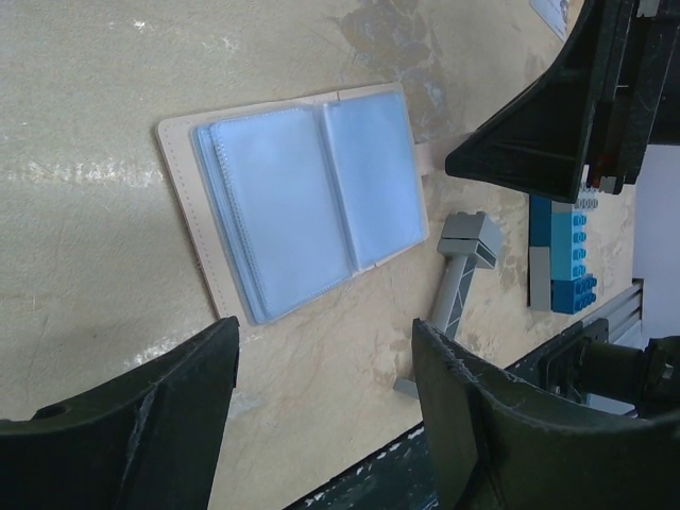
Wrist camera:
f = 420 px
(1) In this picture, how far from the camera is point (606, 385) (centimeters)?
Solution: 45.4 centimeters
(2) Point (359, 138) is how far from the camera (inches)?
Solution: 9.2 inches
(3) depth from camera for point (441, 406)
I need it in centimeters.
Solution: 10.5 centimeters
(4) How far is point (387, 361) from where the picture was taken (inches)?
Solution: 11.0 inches
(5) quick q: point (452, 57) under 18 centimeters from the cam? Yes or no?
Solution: no
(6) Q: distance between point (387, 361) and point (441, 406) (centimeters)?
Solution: 17.6 centimeters
